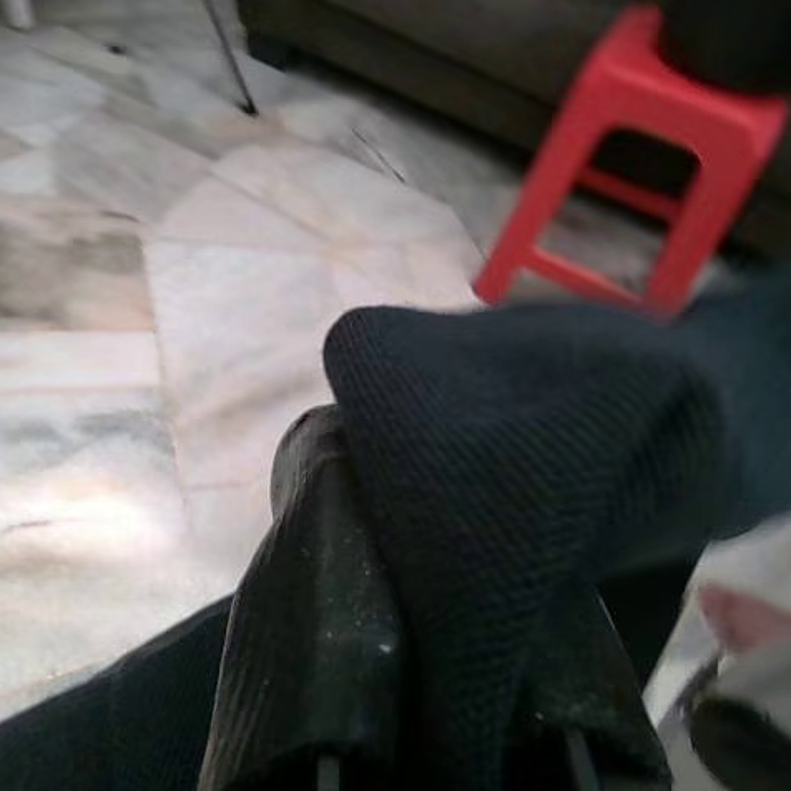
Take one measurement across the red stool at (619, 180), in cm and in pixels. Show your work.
Physical span ≈ 30.1 cm
Opposite edges: (548, 141), (722, 238)
Span in the image = √((722 − 548)² + (238 − 141)²) = 199 px
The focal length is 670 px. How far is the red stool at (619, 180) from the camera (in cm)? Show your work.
Distance = focal length × physical span ÷ span in the image = 670 × 30.1 ÷ 199 = 101.3 cm
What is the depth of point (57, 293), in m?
1.118
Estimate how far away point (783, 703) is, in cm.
42.5
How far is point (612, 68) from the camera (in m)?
0.948
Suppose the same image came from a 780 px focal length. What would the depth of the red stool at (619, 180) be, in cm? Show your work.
Distance = focal length × physical span ÷ span in the image = 780 × 30.1 ÷ 199 = 118.0 cm
